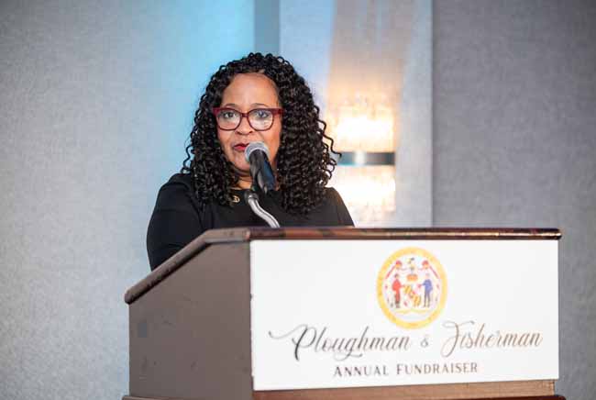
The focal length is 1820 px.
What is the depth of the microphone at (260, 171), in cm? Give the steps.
Edges: (254, 142), (266, 193)
True span across the line of sight: about 10.6 cm
Span in pixels = sqrt((266 - 254)^2 + (193 - 142)^2) = 52 px
Depth = focal length * true span / span in pixels = 1820 * 10.6 / 52 = 371.0 cm
